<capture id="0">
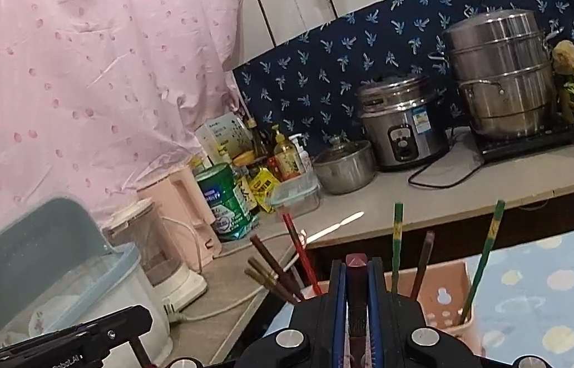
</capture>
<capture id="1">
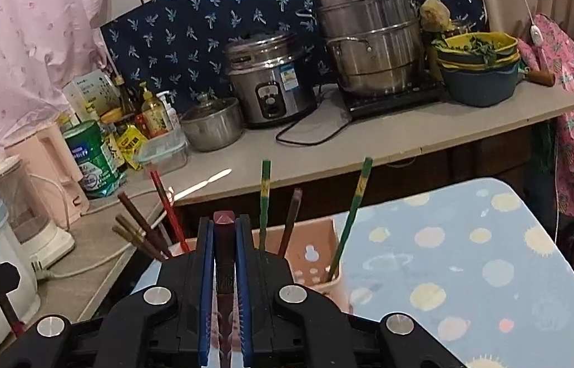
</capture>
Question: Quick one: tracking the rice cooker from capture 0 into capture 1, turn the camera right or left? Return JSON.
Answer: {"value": "left"}

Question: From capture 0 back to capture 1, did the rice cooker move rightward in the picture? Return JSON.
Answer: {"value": "no"}

